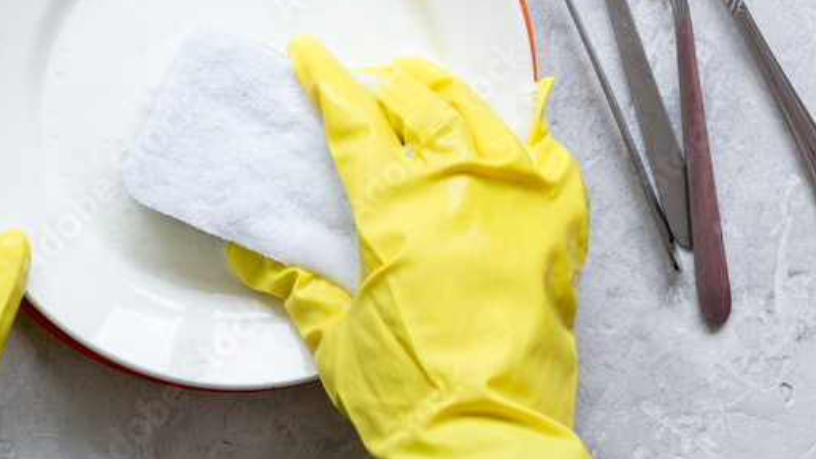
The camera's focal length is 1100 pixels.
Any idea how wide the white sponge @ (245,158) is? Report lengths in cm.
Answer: The estimated width of the white sponge @ (245,158) is 6.2 centimetres.
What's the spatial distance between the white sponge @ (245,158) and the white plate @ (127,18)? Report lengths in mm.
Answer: The real-world distance between the white sponge @ (245,158) and the white plate @ (127,18) is approximately 71 millimetres.
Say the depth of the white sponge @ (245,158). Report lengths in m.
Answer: The white sponge @ (245,158) has a depth from the camera of 0.380 metres.
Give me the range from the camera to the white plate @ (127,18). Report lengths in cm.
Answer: Along the camera's viewing axis, the white plate @ (127,18) is 40.3 centimetres out.
